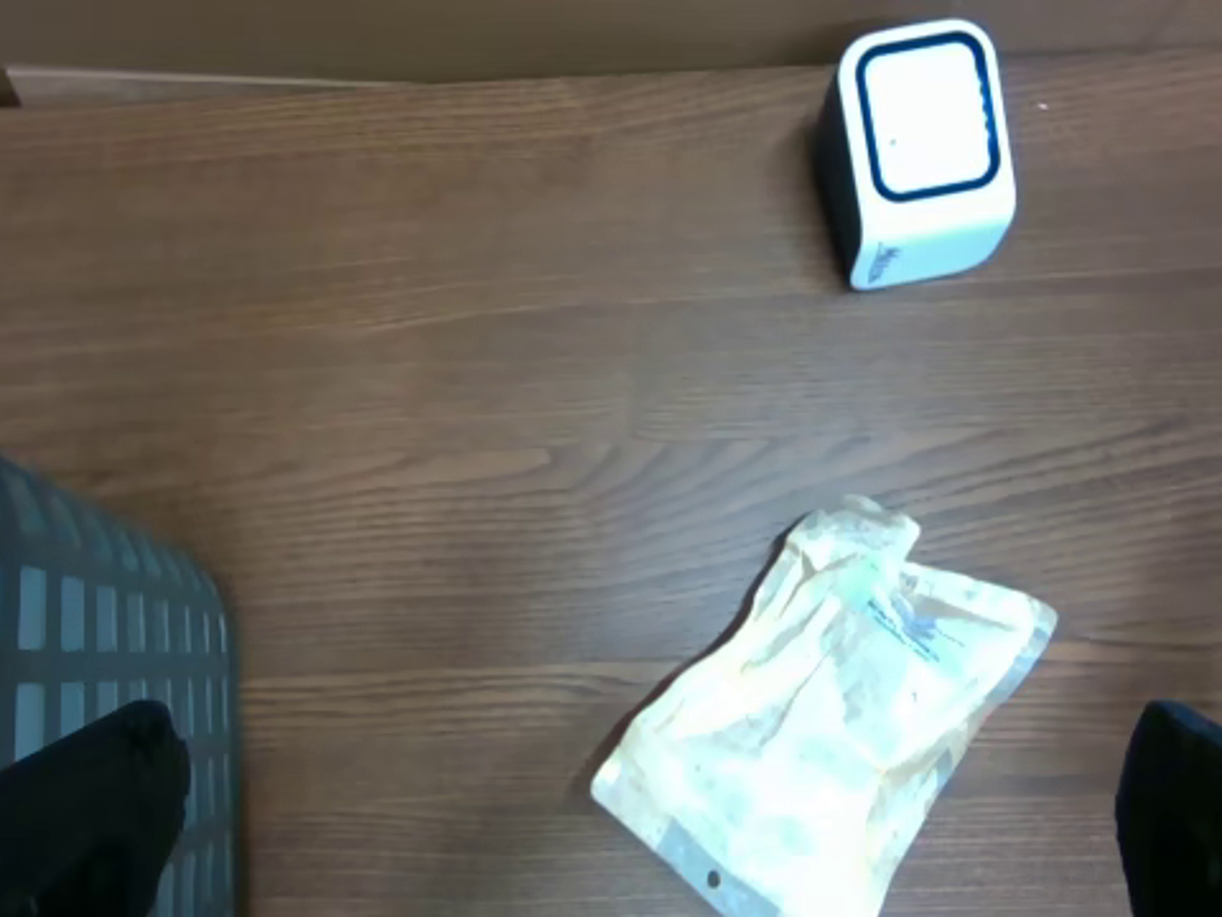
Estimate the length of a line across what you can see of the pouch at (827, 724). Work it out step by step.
True size ≈ 13.7 cm
Opposite edges: (708, 648), (938, 794)
Size in pixels = sqrt((938 - 708)^2 + (794 - 648)^2) = 272 px
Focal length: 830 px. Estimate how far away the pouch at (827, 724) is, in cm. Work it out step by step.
Depth = focal length * true size / size in pixels = 830 * 13.7 / 272 = 41.8 cm
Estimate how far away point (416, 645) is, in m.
0.464
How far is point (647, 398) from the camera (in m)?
0.497
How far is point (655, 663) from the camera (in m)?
0.460
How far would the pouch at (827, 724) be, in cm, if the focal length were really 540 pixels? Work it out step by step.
Depth = focal length * true size / size in pixels = 540 * 13.7 / 272 = 27.2 cm
